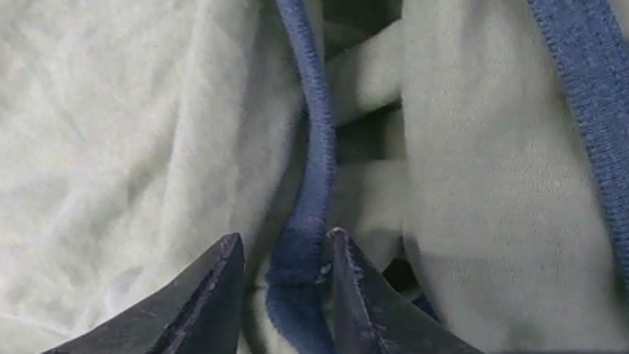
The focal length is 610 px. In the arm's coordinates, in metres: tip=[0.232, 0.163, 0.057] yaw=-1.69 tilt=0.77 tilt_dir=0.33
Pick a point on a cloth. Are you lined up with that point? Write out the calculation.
Cloth: at (52, 90)
Going straight down, the gripper lands at: (299, 243)
Gap right in the image ~ -0.120 m
Gap up in the image ~ 0.034 m
Image right, in the arm's axes = (cos(yaw), sin(yaw)) = (cos(-1.69), sin(-1.69)) = (-0.119, -0.993)
Image up, in the arm's axes = (-sin(yaw), cos(yaw)) = (0.993, -0.119)
Move = gap right * image right + gap up * image up = -0.120 * (-0.119, -0.993) + 0.034 * (0.993, -0.119) = (0.048, 0.115) m
Goal = tip + move = (0.232, 0.163) + (0.048, 0.115) = (0.280, 0.278) m
Length of the move = sqrt(0.048**2 + 0.115**2) = 0.125 m
Lined up (within 0.02 m)? 0.125 >= 0.02, so no
